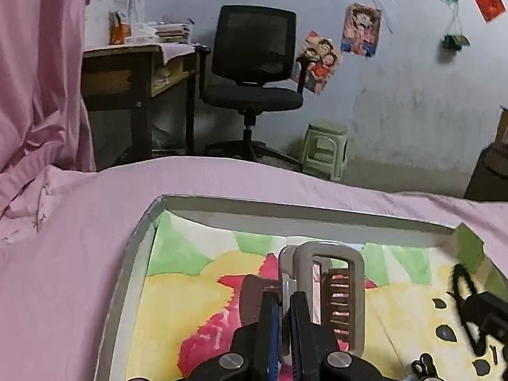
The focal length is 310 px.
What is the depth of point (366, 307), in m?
0.237
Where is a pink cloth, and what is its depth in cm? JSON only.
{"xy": [32, 306], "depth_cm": 16.4}
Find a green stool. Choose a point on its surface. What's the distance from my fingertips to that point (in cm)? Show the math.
Where the fingertips would meet: at (281, 303), depth ≈ 13.1 cm
Green stool: at (324, 155), depth ≈ 183.5 cm
Ahead = object depth − fingertip depth = 183.5 − 13.1 = 170.4 cm
Right of the fingertips ≈ 25.8 cm
Down from the fingertips ≈ -44.9 cm
Distance = √(ahead² + right² + down²) = √(170.4² + 25.8² + (-44.9)²) = 178.1 cm
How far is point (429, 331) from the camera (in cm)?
22.4
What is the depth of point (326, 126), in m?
1.813
